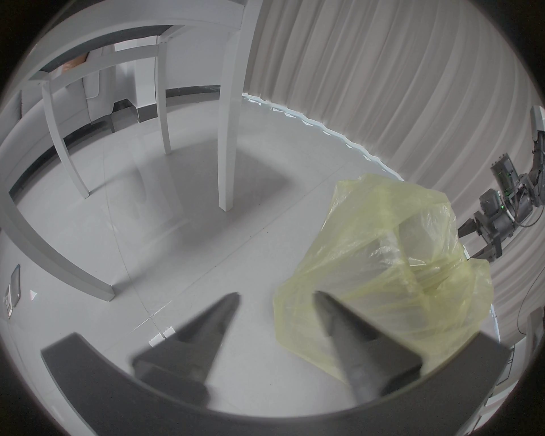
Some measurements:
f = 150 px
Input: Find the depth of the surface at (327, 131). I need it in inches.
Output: 45.1in.
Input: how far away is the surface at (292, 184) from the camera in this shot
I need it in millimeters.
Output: 503mm.
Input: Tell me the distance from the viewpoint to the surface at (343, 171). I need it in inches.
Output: 27.4in.
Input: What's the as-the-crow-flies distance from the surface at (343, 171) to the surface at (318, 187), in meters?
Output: 0.283m.
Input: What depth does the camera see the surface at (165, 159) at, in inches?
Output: 17.3in.
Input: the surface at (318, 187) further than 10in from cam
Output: Yes.
